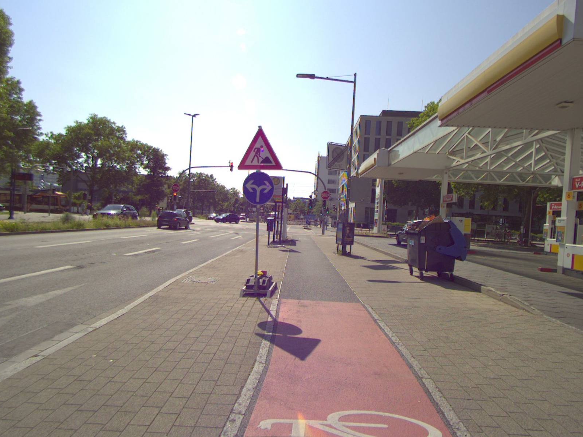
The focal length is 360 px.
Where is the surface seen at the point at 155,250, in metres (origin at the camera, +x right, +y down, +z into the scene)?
(-4.92, 1.13, 12.75)

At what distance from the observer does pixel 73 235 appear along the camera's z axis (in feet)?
49.1

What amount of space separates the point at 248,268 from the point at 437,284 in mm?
4533

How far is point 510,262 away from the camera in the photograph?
14462 millimetres

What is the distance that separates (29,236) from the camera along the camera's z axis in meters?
13.3

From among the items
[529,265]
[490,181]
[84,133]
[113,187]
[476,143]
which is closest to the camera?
[529,265]

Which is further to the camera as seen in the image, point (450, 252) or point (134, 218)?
point (134, 218)

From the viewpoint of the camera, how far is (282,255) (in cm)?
1260

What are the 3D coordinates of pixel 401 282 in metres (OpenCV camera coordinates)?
(2.44, 1.38, 8.09)

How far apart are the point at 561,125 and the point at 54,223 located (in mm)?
22237

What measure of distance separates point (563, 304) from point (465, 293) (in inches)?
65.4

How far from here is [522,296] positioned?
750 cm

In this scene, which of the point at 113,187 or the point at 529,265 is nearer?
the point at 529,265

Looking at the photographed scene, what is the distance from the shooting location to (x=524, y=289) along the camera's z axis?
8.30m

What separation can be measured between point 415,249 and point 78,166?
73.1 meters

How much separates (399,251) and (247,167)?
10663 millimetres

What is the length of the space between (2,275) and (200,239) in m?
12.1

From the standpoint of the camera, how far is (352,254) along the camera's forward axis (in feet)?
46.4

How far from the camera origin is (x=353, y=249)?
53.3ft

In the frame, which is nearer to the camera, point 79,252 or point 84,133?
point 79,252

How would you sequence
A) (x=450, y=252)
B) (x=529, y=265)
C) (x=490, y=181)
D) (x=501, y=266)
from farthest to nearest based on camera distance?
(x=490, y=181), (x=529, y=265), (x=501, y=266), (x=450, y=252)

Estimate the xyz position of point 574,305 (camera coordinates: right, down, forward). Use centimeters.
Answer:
(523, 155, 690)

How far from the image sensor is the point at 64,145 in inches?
2525
